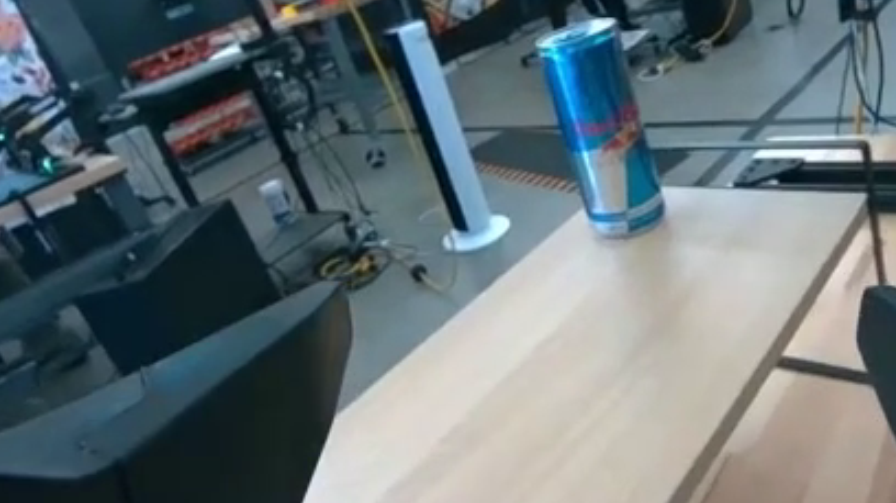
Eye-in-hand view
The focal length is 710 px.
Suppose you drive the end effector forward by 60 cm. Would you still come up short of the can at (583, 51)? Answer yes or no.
no
